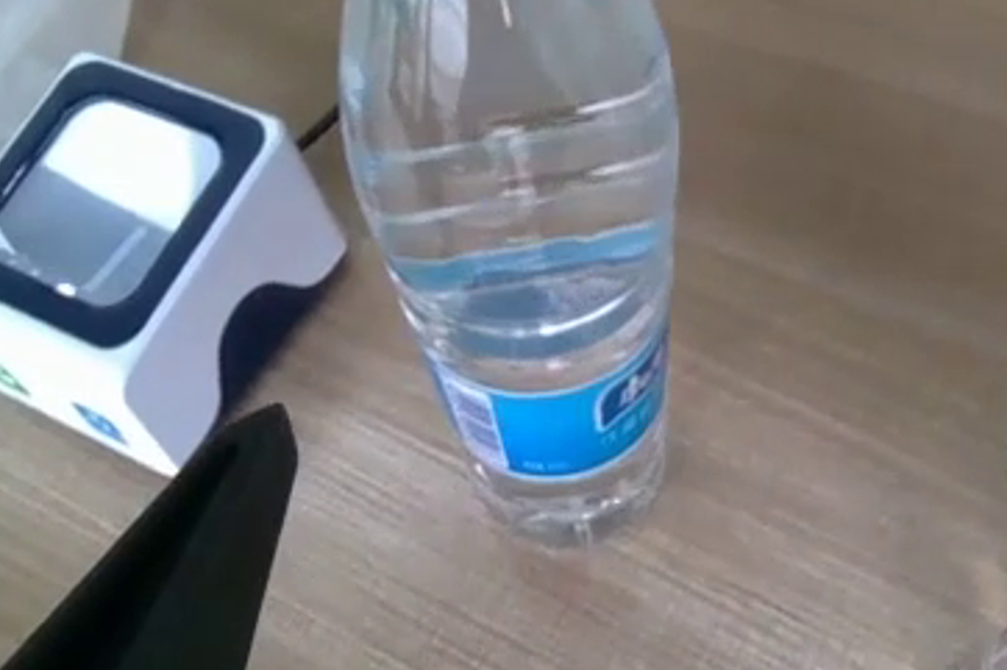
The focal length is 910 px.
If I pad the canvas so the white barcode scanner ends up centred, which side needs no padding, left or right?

right

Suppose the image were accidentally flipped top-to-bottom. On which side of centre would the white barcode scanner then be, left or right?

left

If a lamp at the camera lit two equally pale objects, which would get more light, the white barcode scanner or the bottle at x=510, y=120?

the bottle

